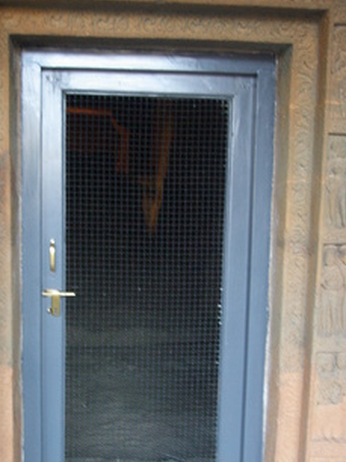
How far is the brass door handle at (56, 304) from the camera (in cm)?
298.8
